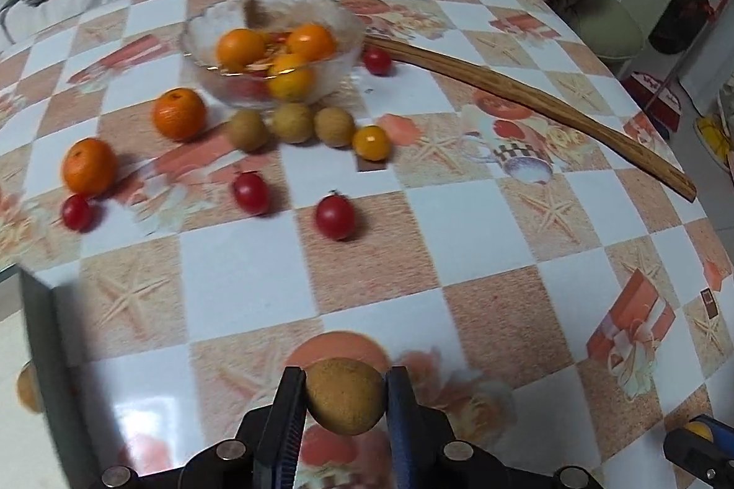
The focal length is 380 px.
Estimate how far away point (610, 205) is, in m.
0.238
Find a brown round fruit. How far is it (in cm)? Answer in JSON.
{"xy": [346, 397], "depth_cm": 10.7}
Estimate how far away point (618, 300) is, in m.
0.206
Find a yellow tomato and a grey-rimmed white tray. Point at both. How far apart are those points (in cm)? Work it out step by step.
Yellow tomato: pixel (372, 143), depth ≈ 21.5 cm
Grey-rimmed white tray: pixel (33, 328), depth ≈ 14.1 cm
Difference across the image ≈ 19.8 cm
Depth difference = 21.5 - 14.1 = 7.4 cm
Total distance = √(difference across the image² + depth difference²) = √(19.8² + 7.4²) = 21.1 cm
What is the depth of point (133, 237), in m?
0.195
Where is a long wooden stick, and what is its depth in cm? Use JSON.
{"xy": [529, 105], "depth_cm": 26.4}
